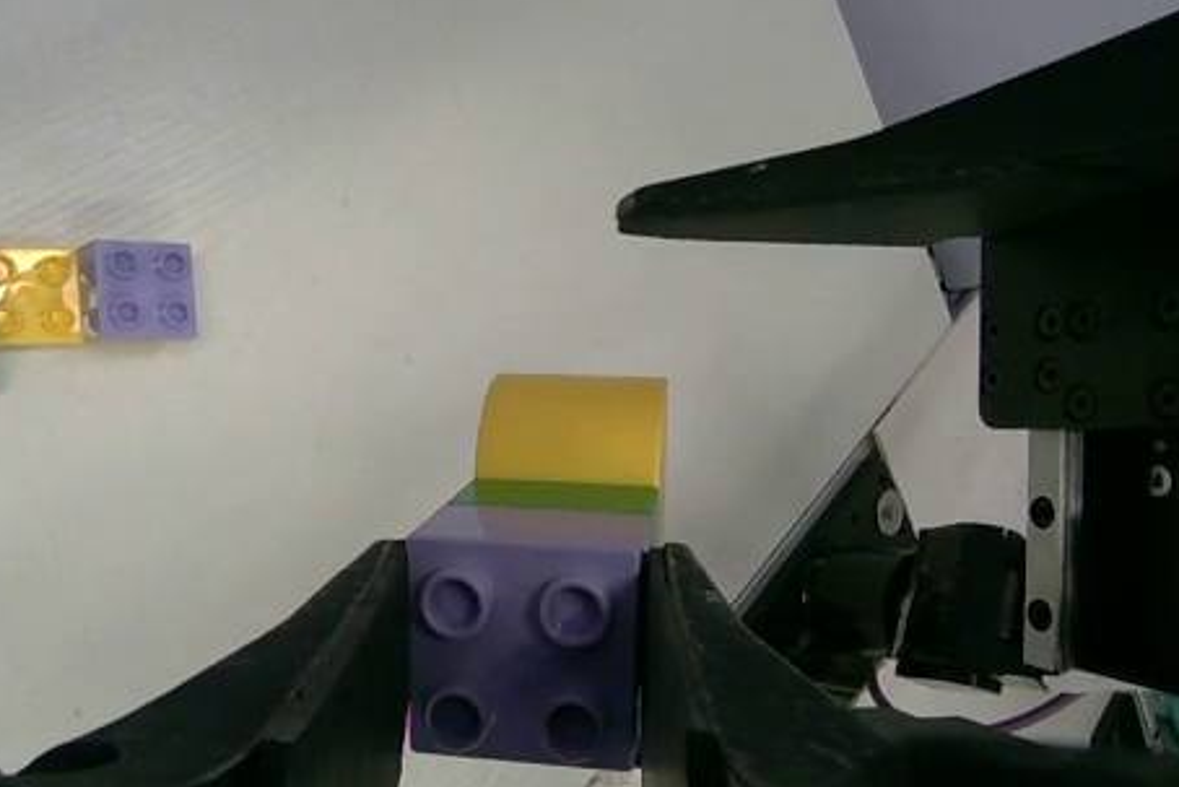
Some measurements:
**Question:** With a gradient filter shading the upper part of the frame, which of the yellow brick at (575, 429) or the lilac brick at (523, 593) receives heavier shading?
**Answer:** the yellow brick

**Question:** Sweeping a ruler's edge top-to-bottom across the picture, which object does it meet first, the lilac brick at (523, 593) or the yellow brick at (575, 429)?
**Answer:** the yellow brick

